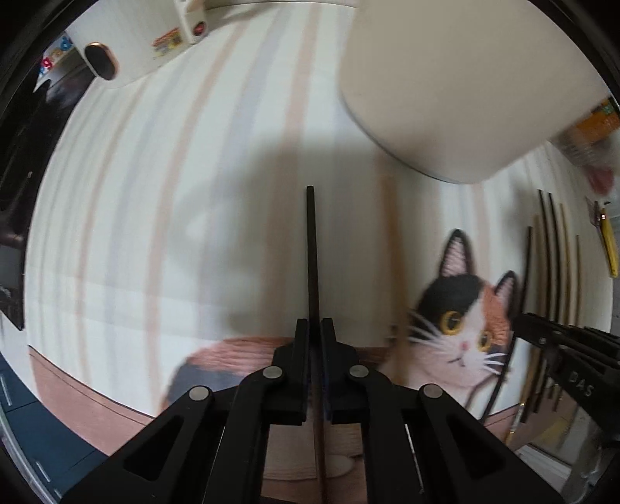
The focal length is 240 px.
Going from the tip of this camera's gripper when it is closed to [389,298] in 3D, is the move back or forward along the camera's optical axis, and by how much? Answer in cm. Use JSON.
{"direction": "forward", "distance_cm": 2.8}

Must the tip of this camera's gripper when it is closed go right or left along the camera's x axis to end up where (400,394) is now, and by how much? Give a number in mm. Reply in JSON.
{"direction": "right", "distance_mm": 30}

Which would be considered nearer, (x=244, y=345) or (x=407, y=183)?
(x=244, y=345)

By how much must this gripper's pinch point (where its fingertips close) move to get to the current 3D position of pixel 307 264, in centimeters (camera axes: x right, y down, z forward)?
(-0.4, -3.4, 2.6)

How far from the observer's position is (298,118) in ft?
0.55

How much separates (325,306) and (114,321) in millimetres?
172

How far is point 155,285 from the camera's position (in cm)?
14.7

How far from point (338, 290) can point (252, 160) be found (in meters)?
0.11

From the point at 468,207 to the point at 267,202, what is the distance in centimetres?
16.7

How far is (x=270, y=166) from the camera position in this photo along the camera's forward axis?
16.2 cm

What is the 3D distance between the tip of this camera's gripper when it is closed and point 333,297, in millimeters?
31

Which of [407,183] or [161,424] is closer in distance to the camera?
[161,424]

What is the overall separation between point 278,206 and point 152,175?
0.371 ft

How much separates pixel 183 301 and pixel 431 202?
0.656 feet

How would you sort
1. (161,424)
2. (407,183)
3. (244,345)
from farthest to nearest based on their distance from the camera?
1. (407,183)
2. (244,345)
3. (161,424)

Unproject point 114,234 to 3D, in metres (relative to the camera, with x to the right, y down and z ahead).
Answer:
(-0.165, -0.023, 0.147)

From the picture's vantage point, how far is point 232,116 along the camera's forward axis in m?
0.16

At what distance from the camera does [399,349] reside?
15.5cm

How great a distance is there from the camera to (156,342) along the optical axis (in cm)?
14.3

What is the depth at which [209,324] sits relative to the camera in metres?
0.15

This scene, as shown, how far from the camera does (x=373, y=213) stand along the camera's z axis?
16.4cm

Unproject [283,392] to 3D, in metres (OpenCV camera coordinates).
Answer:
(-0.010, 0.044, 0.072)

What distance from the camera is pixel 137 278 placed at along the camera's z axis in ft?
0.48

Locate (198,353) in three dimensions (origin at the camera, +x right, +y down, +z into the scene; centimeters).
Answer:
(-8.0, 6.3, 14.5)

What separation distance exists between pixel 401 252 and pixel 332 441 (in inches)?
5.70

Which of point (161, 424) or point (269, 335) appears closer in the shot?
point (161, 424)

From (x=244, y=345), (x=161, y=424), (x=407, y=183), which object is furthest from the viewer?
(x=407, y=183)
